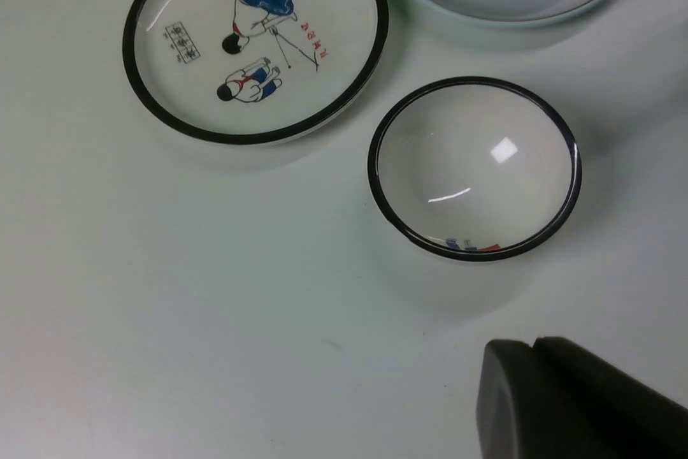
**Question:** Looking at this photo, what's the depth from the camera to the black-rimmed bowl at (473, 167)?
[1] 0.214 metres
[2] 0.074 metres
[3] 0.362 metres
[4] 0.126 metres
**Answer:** 3

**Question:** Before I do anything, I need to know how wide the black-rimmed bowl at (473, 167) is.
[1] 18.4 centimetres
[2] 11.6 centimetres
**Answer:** 2

